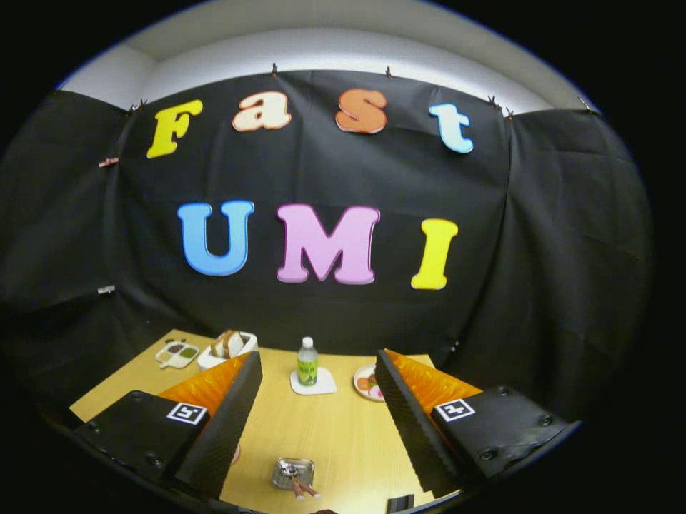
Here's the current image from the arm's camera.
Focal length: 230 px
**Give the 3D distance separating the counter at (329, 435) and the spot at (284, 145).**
Looks like 39.7 inches.

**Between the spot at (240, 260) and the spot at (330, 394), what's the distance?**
Somewhere around 23.9 inches.

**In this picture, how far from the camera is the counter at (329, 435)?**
16.2 inches, roughly.

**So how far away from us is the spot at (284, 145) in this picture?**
I'd say 27.8 inches.

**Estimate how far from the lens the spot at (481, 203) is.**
It's 30.5 inches away.

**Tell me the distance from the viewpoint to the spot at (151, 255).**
30.0 inches from the camera.

